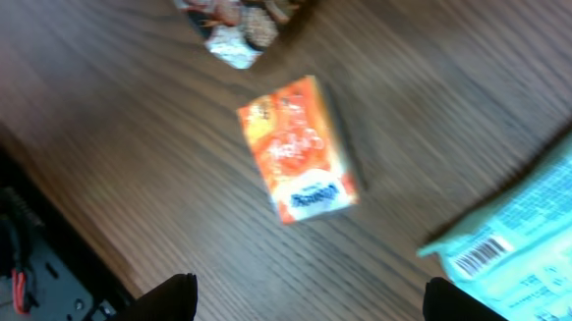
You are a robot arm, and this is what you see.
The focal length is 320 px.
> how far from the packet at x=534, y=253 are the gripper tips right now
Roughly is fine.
5 inches
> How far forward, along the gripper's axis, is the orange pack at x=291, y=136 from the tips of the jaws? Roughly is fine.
4 inches
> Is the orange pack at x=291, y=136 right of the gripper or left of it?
Left
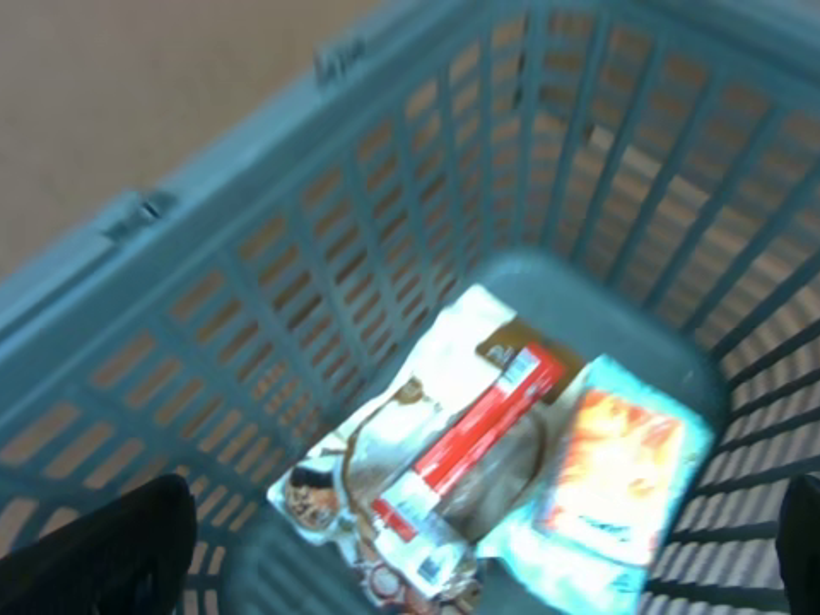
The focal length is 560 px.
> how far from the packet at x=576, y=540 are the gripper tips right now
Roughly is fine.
8 inches
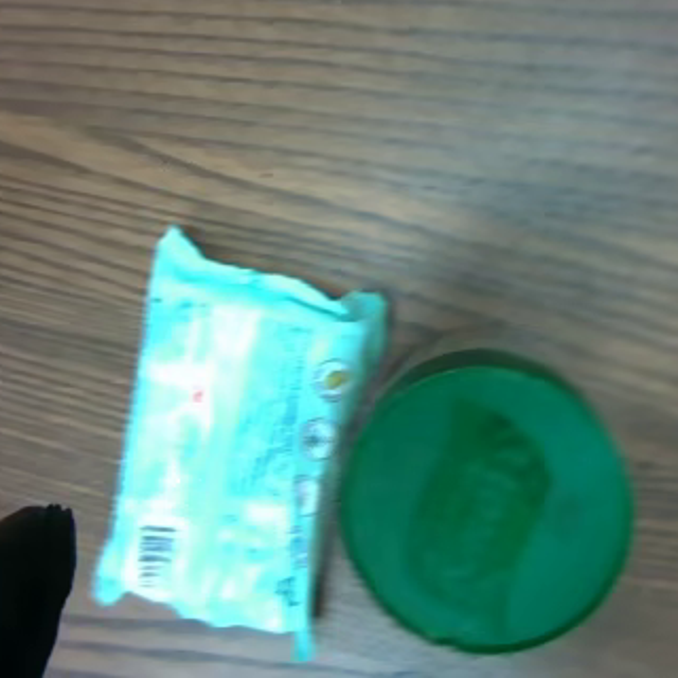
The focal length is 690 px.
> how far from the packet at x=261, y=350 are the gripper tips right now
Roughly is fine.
5 inches
